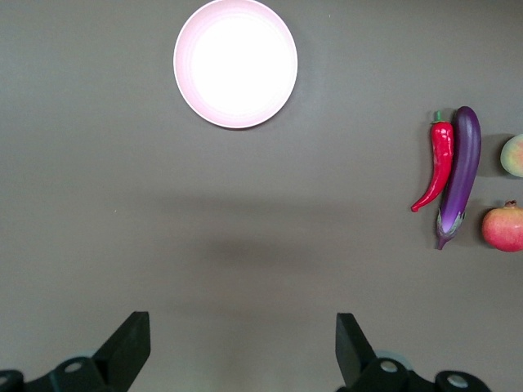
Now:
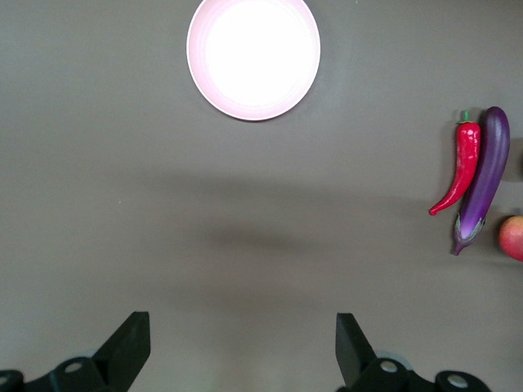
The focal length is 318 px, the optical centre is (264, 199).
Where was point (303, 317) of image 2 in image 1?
[296, 316]
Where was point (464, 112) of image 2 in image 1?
[437, 112]
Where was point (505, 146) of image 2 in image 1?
[477, 143]
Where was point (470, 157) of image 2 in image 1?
[445, 154]
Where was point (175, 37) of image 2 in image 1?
[163, 54]
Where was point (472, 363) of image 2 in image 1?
[464, 356]
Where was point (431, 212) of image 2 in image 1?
[413, 209]
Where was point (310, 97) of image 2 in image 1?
[292, 105]
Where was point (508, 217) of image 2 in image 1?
[490, 210]
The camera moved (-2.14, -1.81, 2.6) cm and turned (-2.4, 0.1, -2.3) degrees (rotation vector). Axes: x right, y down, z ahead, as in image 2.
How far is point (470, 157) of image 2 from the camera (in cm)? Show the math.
Match in image 1: (445, 154)
Lens distortion: small
With the camera's turn undone = (445, 154) rotated by (2.4, -0.1, 2.3) degrees = (447, 148)
Disparity in x = 447 - 470 = -23 px
Pixels from centre = 447 - 264 = 183 px
Depth = (focal length · move right - pixels from centre · move ahead) / disparity = (318 · (-2.14) - 183 · 2.6) / (-23) = (-680.52 - 475.8) / (-23) = -1156.32 / (-23) = 50.3 cm
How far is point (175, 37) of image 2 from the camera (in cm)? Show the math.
Match in image 1: (163, 54)
Lens distortion: small
With the camera's turn undone = (163, 54) rotated by (2.4, -0.1, 2.3) degrees = (167, 33)
Disparity in x = 167 - 175 = -8 px, too small to triangulate
Depth by eye ≈ 48.4 cm
